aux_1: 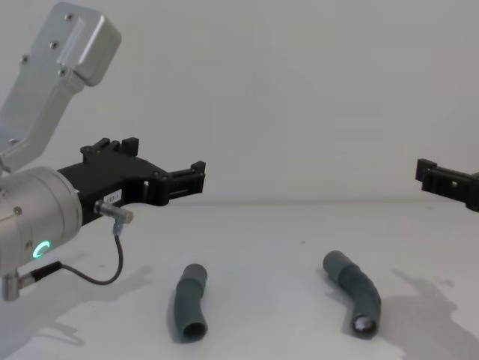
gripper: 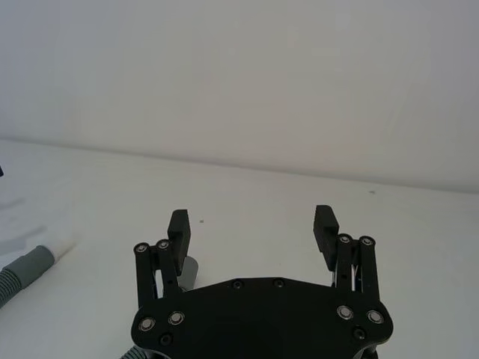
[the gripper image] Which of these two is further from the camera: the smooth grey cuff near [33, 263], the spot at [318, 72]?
The spot at [318, 72].

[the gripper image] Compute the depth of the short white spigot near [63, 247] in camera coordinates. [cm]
About 35.8 centimetres.

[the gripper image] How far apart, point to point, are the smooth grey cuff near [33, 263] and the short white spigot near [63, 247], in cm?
About 4.9 centimetres.

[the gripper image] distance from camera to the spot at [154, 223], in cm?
About 40.2 centimetres.

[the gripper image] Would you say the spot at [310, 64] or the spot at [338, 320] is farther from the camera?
The spot at [310, 64].

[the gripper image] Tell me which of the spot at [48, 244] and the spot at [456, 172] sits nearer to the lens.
The spot at [48, 244].

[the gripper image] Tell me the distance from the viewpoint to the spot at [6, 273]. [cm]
About 28.7 centimetres.

